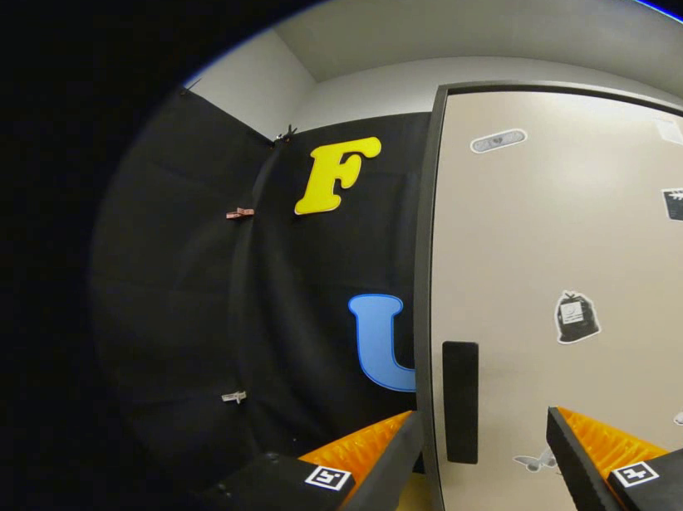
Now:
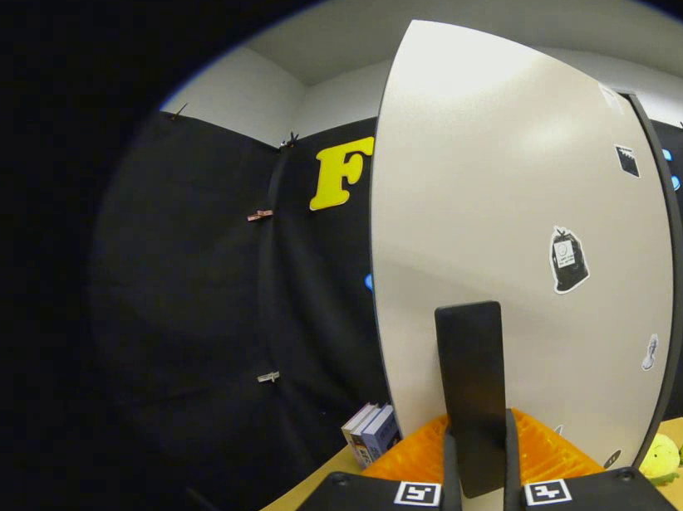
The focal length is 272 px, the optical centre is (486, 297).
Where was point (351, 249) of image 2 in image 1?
[331, 264]
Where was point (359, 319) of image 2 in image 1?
[334, 340]
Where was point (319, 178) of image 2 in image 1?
[310, 178]
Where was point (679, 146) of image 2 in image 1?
hidden
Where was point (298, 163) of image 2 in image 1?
[290, 160]
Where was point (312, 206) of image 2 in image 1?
[298, 209]
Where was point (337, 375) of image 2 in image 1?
[309, 402]
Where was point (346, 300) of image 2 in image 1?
[322, 321]
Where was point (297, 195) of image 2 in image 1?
[284, 195]
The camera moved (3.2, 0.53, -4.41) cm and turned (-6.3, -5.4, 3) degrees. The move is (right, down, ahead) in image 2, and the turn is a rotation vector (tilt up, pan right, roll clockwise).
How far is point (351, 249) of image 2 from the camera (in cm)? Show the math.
In image 1: (331, 264)
Lens distortion: too large to triangulate
Depth: about 75.5 cm
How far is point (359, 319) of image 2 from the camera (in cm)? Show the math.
In image 1: (334, 340)
Lens distortion: too large to triangulate
Depth: about 76.7 cm
